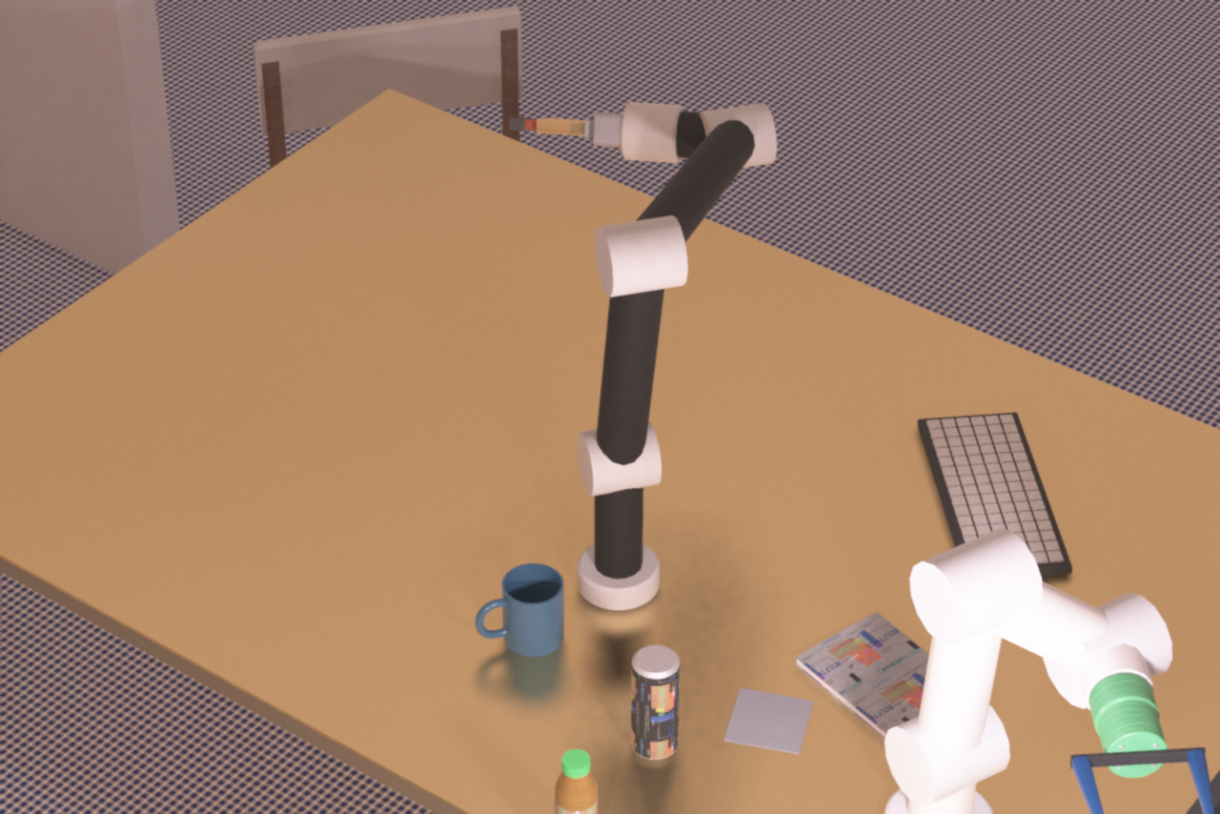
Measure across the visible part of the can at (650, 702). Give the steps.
Actual size: about 5.2 cm
Endpoints: (631, 702), (678, 702)
Size in the image = 678 - 631 = 47 px
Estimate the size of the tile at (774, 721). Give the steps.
Actual size: about 8.6 cm
Endpoints: (732, 714), (806, 727)
Size in the image = sqrt((806 - 732)^2 + (727 - 714)^2) = 75 px
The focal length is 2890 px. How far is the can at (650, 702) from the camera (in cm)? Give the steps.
Depth = focal length * actual size / size in the image = 2890 * 5.2 / 47 = 319.7 cm
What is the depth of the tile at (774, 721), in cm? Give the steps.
Depth = focal length * actual size / size in the image = 2890 * 8.6 / 75 = 331.4 cm
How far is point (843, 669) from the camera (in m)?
3.345
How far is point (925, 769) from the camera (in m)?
3.023
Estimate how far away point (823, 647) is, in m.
3.374
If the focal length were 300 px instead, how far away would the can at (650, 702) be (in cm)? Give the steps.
Depth = focal length * actual size / size in the image = 300 * 5.2 / 47 = 33.2 cm
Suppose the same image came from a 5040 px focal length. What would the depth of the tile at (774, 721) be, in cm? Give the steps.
Depth = focal length * actual size / size in the image = 5040 * 8.6 / 75 = 577.9 cm
